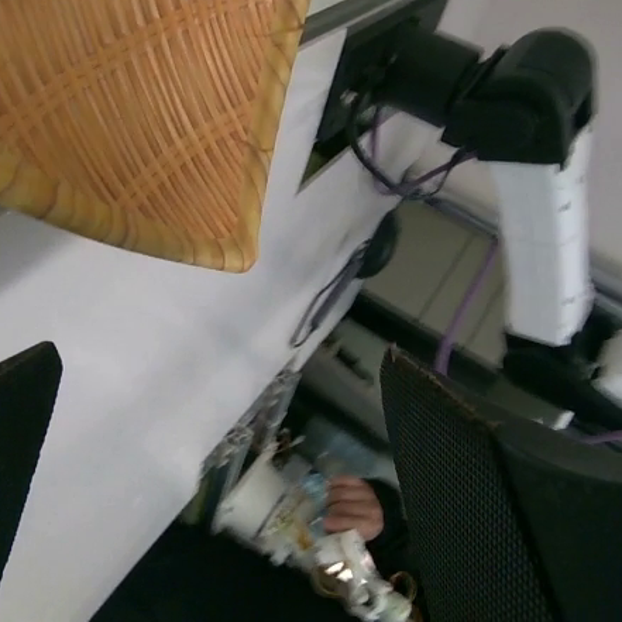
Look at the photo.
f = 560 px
State whether the woven dish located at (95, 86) appears left or right of the gripper. Use a full sentence.
Relative to the end effector, the woven dish falls on the left.
how far ahead along the gripper direction is the woven dish
In centimetres, please. Use a full sentence.
The remaining forward travel before the fingers are even with the woven dish is 7.3 cm.
